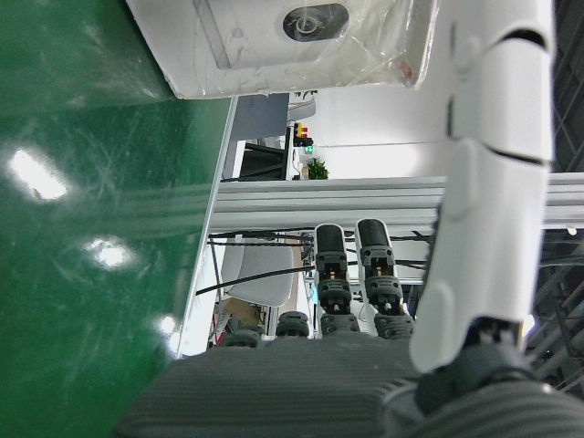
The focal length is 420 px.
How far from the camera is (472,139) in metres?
0.073

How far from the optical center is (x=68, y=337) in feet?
0.528

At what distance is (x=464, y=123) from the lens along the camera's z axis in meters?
0.075

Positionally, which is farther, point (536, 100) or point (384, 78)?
point (384, 78)

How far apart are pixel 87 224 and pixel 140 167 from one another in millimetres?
58

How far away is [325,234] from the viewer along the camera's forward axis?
24.7cm

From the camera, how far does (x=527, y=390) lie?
6.3cm

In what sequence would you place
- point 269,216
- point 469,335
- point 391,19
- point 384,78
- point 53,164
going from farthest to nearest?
point 269,216 > point 384,78 > point 391,19 > point 53,164 > point 469,335

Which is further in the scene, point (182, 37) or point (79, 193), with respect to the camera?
point (182, 37)

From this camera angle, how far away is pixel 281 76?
0.243 m

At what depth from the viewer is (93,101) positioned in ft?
0.592

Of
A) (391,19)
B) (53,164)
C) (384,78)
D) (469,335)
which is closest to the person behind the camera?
(469,335)

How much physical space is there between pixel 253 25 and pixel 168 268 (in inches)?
5.82

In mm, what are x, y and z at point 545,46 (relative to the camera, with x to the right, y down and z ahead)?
(43, -30, 72)

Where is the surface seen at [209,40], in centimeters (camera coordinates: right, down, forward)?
(-4.5, -9.8, 22.7)

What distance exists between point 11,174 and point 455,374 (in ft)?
0.451

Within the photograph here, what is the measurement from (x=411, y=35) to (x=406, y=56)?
11mm

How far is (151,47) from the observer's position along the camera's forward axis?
0.229 metres

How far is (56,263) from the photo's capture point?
0.154 meters

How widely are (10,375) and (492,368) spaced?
0.456ft

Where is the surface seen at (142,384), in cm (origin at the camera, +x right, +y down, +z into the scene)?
(-7.9, 8.6, 22.3)

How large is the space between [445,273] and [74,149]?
151mm

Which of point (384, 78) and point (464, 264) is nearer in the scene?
point (464, 264)
